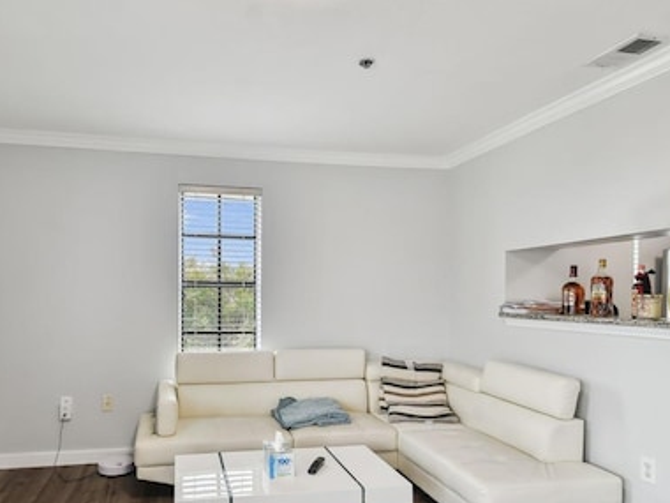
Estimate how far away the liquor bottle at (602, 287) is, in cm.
296.3
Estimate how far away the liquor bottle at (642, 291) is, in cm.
265.4
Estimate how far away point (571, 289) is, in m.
3.121
